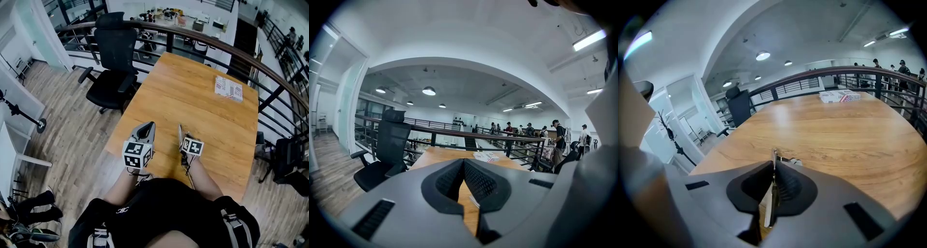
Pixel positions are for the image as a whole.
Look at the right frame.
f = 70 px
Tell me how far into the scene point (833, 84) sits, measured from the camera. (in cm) 573.1
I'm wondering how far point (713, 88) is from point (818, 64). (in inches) 368.4
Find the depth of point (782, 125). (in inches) 13.1
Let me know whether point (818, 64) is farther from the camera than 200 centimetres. Yes
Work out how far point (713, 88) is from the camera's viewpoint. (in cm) 418.7
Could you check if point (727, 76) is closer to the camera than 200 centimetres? No
